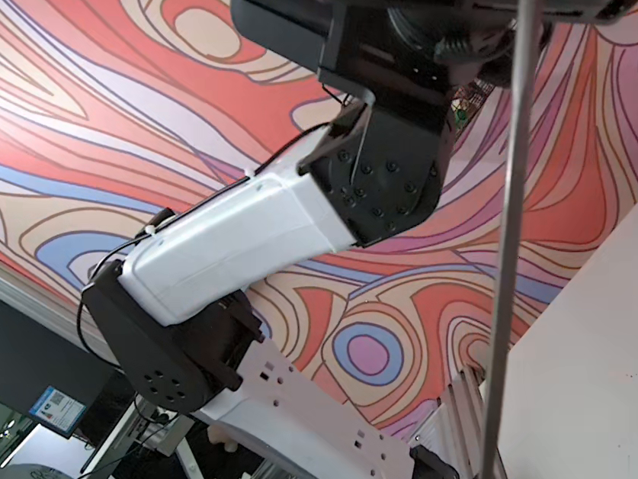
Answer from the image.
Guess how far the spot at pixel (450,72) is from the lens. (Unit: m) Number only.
0.247

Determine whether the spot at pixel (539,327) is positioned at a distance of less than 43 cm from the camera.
no

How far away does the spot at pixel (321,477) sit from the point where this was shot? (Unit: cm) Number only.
46.9

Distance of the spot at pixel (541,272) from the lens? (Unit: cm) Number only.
73.7

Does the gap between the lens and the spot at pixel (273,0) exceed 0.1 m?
yes

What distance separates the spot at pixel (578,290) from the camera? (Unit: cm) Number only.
64.3

